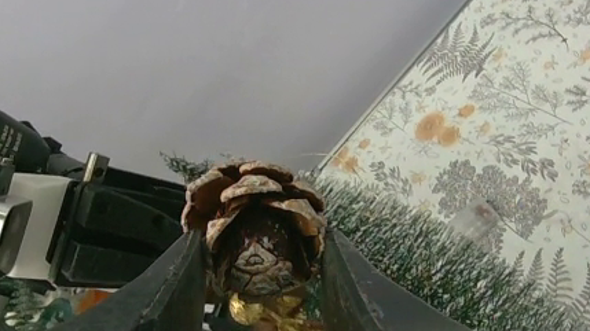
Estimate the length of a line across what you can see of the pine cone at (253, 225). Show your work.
True size ≈ 3.6 cm
Edges: (253, 162), (253, 300)
Size in pixels = 300 − 162 = 138 px
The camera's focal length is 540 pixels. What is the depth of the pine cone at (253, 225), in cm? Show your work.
Distance from the camera = focal length × true size ÷ size in pixels = 540 × 3.6 ÷ 138 = 14.1 cm
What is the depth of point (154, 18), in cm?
77.1
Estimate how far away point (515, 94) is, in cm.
63.4
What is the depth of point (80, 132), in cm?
83.6
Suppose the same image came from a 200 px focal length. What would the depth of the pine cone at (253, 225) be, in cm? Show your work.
Distance from the camera = focal length × true size ÷ size in pixels = 200 × 3.6 ÷ 138 = 5.2 cm
